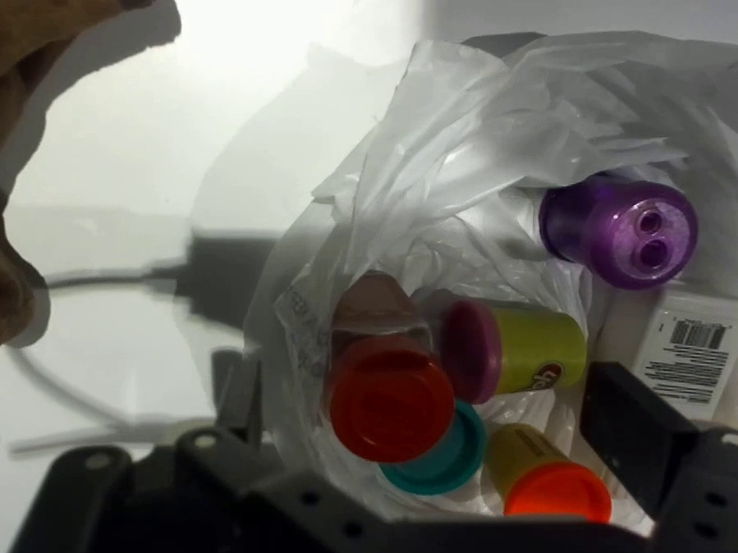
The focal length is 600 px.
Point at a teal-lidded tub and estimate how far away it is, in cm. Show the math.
Position in the image: (439, 460)
Opposite edges: (402, 490), (483, 424)
Size in pixels = sqrt((483 - 402)**2 + (490 - 424)**2) = 104 px
Real size ~ 4.8 cm
Distance = focal length * real size / size in pixels = 600 * 4.8 / 104 = 27.7 cm
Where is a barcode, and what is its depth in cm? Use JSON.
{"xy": [698, 334], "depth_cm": 28.6}
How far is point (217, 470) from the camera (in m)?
0.106
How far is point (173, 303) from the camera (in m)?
0.302
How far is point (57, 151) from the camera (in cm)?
27.6
